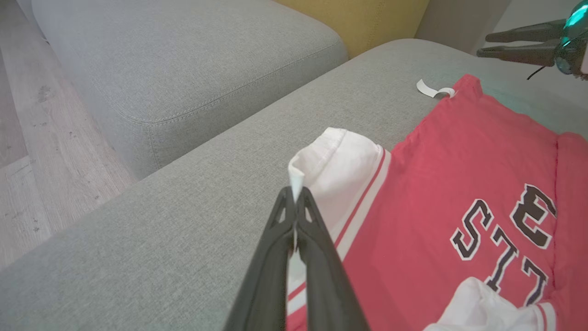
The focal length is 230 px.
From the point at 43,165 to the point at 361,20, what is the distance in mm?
1053

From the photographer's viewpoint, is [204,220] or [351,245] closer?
[351,245]

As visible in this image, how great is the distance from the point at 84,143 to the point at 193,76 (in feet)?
2.136

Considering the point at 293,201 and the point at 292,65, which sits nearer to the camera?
the point at 293,201

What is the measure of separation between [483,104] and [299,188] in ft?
1.199

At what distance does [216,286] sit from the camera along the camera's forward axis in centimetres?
16.8

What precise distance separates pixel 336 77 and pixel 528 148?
28.0cm

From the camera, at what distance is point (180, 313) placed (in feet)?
0.515

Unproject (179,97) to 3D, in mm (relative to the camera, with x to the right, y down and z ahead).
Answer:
(-187, -129, 365)

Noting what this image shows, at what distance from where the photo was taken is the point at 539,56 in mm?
238

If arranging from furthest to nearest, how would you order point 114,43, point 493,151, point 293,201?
point 114,43, point 493,151, point 293,201

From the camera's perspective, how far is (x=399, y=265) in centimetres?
17.8

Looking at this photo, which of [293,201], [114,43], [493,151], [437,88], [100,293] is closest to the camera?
[293,201]

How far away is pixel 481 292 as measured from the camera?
0.511ft

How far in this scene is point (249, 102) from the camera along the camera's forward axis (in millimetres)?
422

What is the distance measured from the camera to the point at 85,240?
20.0cm

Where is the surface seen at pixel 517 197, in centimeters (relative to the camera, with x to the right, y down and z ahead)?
(22.7, 2.3, 21.7)

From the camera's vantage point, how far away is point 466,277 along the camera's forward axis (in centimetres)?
17.0

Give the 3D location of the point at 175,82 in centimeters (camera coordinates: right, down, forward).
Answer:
(-19.9, -15.8, 37.4)

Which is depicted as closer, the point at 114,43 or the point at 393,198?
the point at 393,198

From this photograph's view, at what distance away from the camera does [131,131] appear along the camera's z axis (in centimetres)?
35.8

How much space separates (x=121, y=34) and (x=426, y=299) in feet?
2.189

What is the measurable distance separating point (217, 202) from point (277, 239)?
15.7 centimetres
